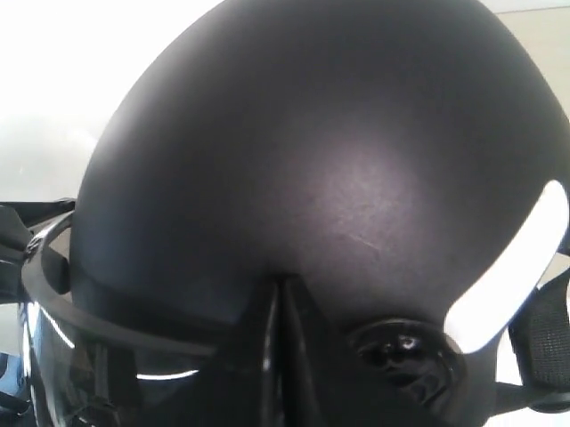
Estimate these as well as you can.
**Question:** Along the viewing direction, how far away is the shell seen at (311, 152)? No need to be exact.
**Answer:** Approximately 12 cm.

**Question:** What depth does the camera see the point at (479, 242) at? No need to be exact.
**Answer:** Approximately 12 cm.

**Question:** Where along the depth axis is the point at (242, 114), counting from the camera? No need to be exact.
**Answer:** Approximately 13 cm.

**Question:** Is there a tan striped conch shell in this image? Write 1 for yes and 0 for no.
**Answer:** 0

